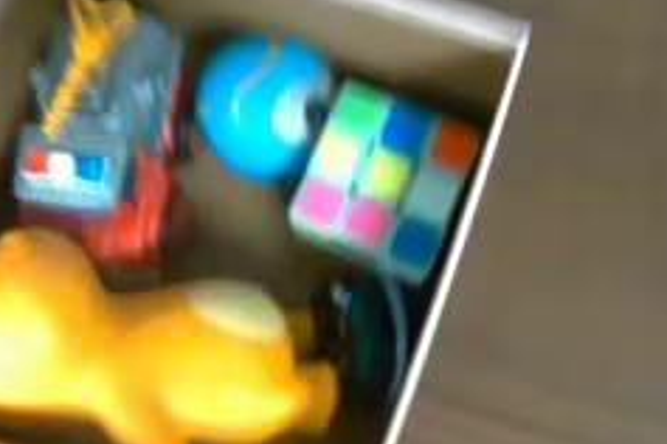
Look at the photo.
> Which of the orange toy or the smooth blue ball would a right-to-left scan of the image pass over first?
The smooth blue ball
> Which way would a fan aimed from the orange toy at the smooth blue ball push the air, left or right as seen by the camera?
Right
